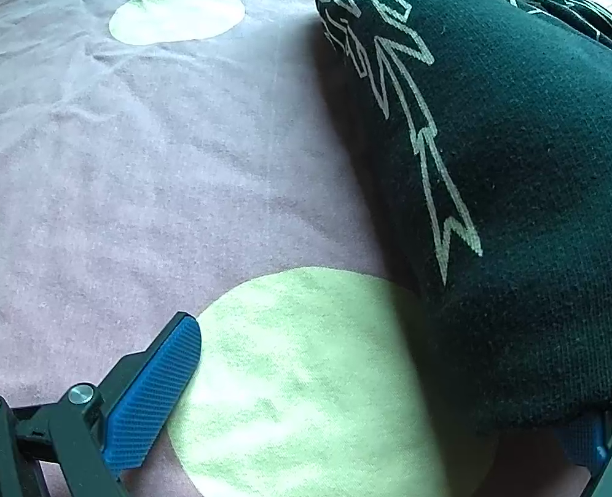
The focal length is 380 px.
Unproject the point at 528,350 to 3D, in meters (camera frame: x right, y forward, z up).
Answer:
(0.045, 0.067, -0.022)

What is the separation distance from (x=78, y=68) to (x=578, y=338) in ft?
0.853

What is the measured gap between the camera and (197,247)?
132 mm

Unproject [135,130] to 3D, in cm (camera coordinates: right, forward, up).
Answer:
(-8.1, 15.9, 5.2)

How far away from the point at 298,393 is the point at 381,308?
40 mm

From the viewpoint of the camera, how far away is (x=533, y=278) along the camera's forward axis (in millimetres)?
68

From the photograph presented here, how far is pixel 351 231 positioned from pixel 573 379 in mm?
96

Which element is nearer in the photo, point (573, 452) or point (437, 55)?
point (573, 452)

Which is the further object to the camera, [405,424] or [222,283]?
[222,283]

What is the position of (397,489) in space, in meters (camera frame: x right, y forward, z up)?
(0.024, 0.094, -0.072)

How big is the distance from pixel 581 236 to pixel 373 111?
87 millimetres

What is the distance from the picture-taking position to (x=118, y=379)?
0.083 m

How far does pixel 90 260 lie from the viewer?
12.4 centimetres

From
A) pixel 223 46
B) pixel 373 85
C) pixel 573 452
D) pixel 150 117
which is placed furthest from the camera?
pixel 223 46

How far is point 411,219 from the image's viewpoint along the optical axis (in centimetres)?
10.6

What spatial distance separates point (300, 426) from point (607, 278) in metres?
0.088

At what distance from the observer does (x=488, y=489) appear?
0.092 meters

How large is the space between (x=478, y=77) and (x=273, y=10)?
7.94 inches

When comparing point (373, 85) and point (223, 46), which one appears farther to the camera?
point (223, 46)

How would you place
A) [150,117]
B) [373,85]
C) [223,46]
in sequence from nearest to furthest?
[373,85] → [150,117] → [223,46]

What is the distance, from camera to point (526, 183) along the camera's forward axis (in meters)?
0.073

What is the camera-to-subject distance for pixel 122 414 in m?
0.073

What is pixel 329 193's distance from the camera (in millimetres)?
150
